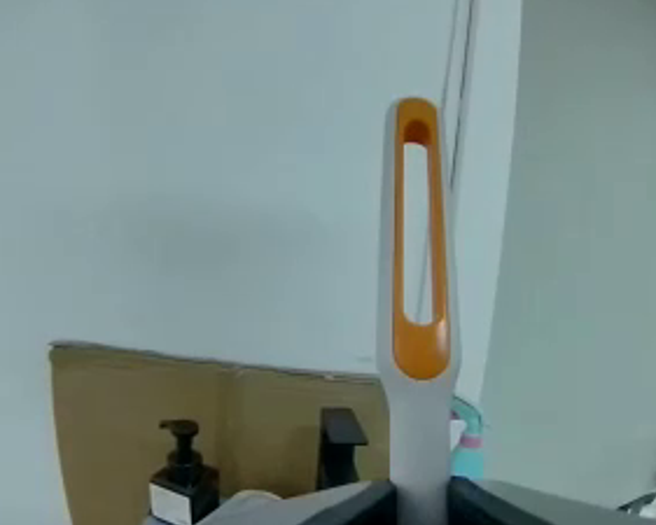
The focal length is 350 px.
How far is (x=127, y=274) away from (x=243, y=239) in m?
0.18

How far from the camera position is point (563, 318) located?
719mm

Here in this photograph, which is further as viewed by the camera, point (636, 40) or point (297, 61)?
point (636, 40)

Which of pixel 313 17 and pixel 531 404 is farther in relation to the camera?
pixel 531 404

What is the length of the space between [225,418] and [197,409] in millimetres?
43

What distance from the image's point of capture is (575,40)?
744mm

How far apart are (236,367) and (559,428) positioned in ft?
2.63

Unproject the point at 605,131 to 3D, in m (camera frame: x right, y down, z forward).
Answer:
(0.717, -0.383, 0.745)

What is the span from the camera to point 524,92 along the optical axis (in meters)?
0.72

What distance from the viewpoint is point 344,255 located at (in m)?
0.54

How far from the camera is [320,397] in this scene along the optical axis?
1.624ft

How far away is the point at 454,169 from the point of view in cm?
55.0

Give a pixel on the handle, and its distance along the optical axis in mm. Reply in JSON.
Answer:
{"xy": [414, 257], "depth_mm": 534}

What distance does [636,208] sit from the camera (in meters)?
0.76

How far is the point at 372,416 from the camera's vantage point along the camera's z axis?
49.3cm

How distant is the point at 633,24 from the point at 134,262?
148.5 cm

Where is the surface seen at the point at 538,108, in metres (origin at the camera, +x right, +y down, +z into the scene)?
(0.480, -0.388, 0.723)
